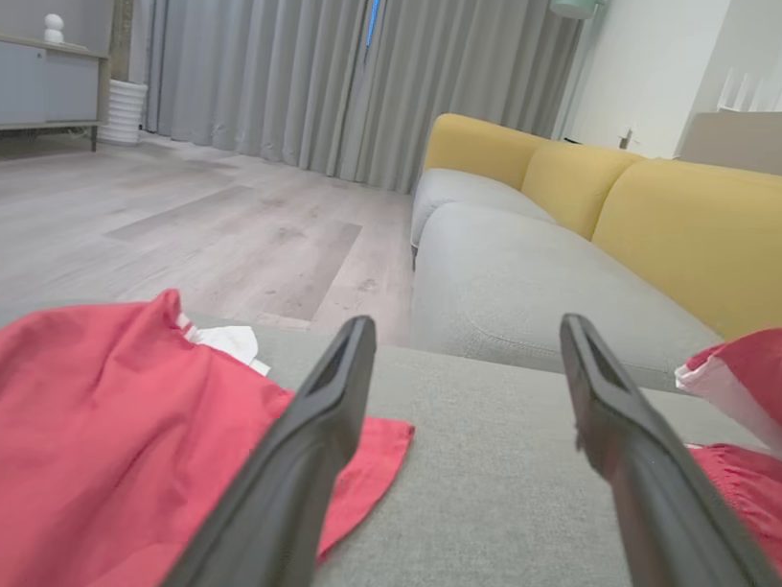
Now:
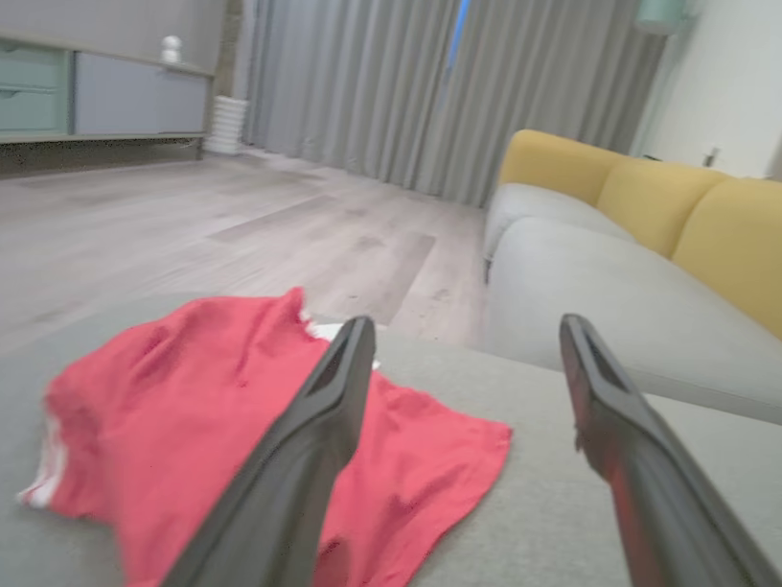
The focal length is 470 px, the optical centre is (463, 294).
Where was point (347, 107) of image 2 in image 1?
[260, 91]
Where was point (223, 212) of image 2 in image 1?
[123, 207]
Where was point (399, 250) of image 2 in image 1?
[321, 241]
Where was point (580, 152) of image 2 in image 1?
[503, 136]
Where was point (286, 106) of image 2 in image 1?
[191, 91]
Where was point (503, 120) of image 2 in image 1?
[426, 104]
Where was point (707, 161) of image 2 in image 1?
[622, 143]
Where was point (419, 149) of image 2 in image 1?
[340, 134]
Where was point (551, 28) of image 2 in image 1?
[469, 10]
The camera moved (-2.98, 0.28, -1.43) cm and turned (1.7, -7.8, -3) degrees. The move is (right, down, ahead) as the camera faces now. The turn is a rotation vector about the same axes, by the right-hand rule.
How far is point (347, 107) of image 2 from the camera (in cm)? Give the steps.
In image 1: (260, 91)
Lens distortion: small
Without the rotation = (260, 91) rotated by (-1.7, 7.8, 3) degrees = (344, 108)
Disparity in x = 344 - 347 = -3 px, too small to triangulate
Depth by eye: about 351.1 cm
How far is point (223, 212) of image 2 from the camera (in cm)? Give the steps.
In image 1: (123, 207)
Lens distortion: small
Without the rotation = (123, 207) rotated by (-1.7, 7.8, 3) degrees = (218, 213)
Disparity in x = 218 - 223 = -5 px, too small to triangulate
Depth by eye: about 190.2 cm
